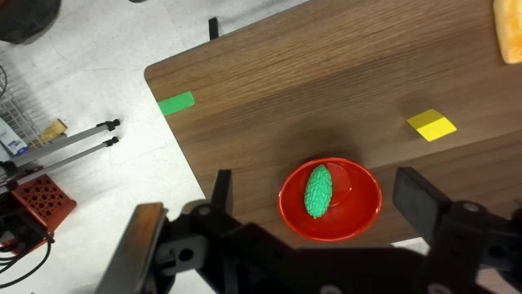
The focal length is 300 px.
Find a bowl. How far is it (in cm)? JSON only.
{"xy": [350, 215], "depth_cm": 52.0}
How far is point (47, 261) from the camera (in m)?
1.65
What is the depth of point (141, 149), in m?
1.31
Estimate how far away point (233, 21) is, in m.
1.07
